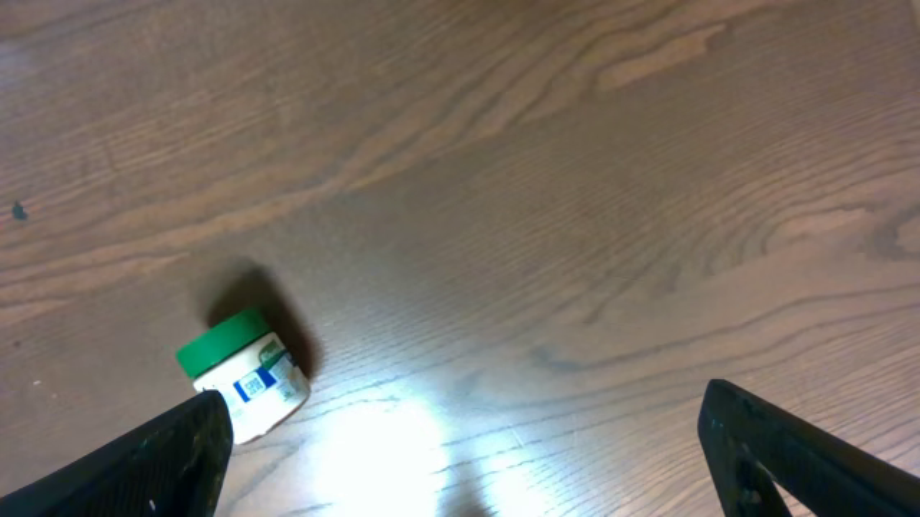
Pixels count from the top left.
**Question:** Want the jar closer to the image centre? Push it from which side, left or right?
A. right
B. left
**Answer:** B

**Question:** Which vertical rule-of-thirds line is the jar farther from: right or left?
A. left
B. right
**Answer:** B

